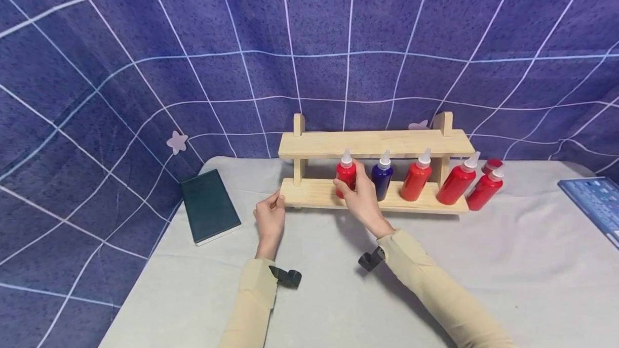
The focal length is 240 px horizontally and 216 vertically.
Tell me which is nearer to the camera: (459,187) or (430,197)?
(459,187)

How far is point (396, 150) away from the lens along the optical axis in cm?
49.6

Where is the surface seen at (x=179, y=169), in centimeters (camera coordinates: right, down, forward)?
(-34.3, -1.4, 63.8)

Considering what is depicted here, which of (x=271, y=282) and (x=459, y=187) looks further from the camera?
(x=459, y=187)

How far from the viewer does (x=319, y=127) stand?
615 mm

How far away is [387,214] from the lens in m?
0.54

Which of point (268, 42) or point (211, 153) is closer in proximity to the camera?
point (268, 42)

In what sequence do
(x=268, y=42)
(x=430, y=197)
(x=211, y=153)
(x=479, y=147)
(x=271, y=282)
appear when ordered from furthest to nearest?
(x=211, y=153) > (x=479, y=147) > (x=430, y=197) > (x=268, y=42) > (x=271, y=282)

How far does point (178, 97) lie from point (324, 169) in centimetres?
39.2

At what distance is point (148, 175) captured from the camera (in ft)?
1.73

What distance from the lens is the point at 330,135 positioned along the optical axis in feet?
1.78

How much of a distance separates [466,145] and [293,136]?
0.36 meters

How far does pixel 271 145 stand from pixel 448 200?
17.87 inches

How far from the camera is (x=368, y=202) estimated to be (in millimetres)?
411

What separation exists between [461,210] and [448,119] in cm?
21.1

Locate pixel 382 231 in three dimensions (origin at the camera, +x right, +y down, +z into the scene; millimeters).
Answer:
(119, 104, 390)

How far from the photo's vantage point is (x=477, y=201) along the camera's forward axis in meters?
0.51

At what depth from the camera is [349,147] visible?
517 millimetres

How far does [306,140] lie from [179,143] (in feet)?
1.11

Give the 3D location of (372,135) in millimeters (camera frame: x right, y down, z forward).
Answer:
(139, -93, 533)

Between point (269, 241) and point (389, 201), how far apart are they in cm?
26.0

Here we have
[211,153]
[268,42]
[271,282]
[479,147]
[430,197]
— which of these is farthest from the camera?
[211,153]

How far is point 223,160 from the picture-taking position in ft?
2.29
